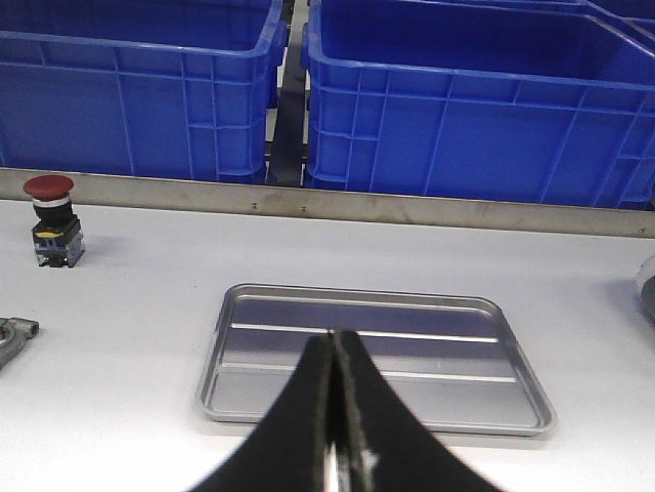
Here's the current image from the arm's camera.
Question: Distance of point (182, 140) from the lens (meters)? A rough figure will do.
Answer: About 0.55 m.

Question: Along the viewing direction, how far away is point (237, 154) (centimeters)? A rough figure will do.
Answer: 56 cm or so.

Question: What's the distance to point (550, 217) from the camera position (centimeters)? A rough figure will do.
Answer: Roughly 60 cm.

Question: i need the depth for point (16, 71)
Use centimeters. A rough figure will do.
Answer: About 50 cm from the camera.

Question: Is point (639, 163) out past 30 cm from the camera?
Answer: Yes

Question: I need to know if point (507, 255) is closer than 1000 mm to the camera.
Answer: Yes

